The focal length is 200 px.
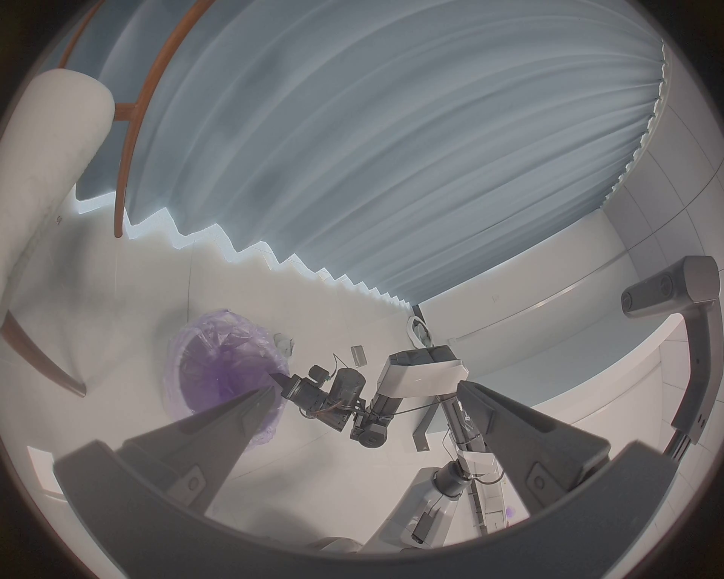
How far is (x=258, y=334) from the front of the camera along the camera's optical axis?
371 mm

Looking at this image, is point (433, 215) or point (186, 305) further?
point (433, 215)

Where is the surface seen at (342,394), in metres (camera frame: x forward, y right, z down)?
(0.325, -0.036, 0.189)

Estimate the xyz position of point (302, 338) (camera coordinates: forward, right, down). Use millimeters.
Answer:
(775, -245, 203)

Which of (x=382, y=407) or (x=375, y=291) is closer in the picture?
(x=382, y=407)

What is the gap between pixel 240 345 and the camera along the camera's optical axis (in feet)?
1.121

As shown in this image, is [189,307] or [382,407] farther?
[189,307]

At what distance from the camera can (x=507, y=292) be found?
1.753 meters

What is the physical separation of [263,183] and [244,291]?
376 mm

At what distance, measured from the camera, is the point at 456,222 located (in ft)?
3.003

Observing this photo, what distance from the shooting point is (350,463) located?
0.634m

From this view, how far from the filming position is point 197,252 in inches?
20.68

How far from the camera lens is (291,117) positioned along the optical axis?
0.350 metres

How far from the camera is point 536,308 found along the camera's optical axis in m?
1.584

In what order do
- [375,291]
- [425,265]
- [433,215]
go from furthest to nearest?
[375,291]
[425,265]
[433,215]

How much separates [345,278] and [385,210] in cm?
63.8

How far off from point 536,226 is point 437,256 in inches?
35.19

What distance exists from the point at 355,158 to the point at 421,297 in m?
1.676

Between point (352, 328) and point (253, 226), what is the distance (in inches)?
29.39

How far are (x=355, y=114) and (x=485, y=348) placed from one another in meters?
2.261

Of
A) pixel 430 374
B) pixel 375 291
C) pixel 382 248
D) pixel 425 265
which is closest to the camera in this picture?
pixel 430 374

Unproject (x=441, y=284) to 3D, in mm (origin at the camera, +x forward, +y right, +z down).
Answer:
(1791, 758, -46)

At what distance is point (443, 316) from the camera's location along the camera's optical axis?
2096 millimetres
